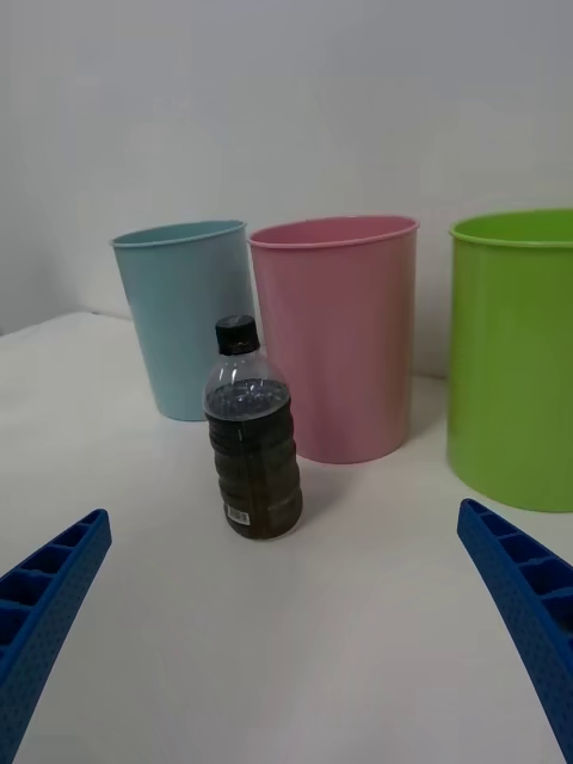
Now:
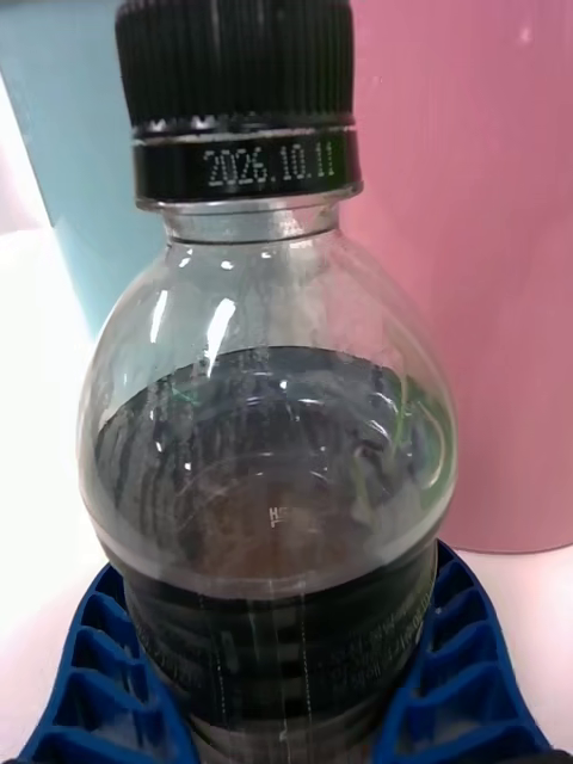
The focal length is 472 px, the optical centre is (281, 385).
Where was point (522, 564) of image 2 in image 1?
[355, 466]
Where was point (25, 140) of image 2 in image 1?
[130, 293]
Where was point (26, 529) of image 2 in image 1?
[138, 471]
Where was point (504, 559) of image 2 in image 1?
[349, 465]
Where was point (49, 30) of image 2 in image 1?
[150, 257]
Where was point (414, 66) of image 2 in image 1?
[282, 293]
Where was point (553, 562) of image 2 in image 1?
[368, 465]
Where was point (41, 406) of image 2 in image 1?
[126, 422]
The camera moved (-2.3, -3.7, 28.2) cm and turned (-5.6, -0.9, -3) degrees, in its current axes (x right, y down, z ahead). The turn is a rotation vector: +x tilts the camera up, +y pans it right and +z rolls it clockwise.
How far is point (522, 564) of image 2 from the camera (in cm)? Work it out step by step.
Match in image 1: (355, 466)
Lens distortion: small
With the camera's turn undone = (355, 466) rotated by (5.6, 0.9, 3) degrees = (359, 423)
Parallax in x = 359 - 522 = -163 px
Pixels from centre = 359 - 281 = 78 px
Depth = (focal length × move right - pixels from centre × move ahead) / parallax = (472 × (-2.3) - 78 × 28.2) / (-163) = (-1085.6 - 2199.6) / (-163) = -3285.2 / (-163) = 20.2 cm
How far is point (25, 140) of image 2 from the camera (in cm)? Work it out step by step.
Match in image 1: (130, 293)
Lens distortion: small
With the camera's turn undone = (130, 293) rotated by (5.6, 0.9, 3) degrees = (141, 237)
Parallax in x = 141 - 25 = 116 px
Pixels from centre = 141 - 281 = -140 px
Depth = (focal length × move right - pixels from centre × move ahead) / parallax = (472 × (-2.3) - (-140) × 28.2) / 116 = (-1085.6 - (-3948)) / 116 = 2862.4 / 116 = 24.7 cm
